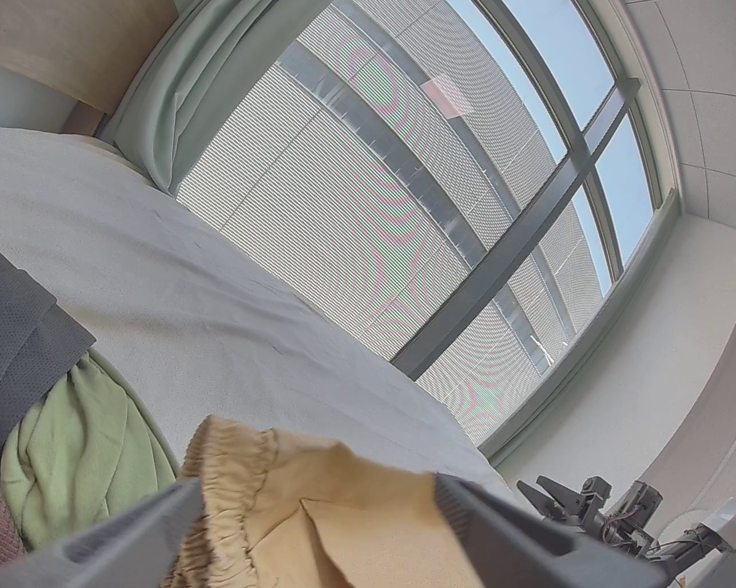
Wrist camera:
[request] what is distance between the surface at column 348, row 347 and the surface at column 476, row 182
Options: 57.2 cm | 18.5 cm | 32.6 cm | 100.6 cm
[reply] 100.6 cm
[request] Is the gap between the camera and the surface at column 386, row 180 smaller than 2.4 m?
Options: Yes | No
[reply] Yes
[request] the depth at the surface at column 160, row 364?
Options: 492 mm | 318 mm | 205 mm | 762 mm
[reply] 205 mm
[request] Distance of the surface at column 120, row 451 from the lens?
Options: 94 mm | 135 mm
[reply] 94 mm
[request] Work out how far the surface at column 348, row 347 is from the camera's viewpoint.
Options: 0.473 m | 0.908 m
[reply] 0.908 m
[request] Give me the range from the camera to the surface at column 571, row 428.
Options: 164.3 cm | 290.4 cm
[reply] 164.3 cm
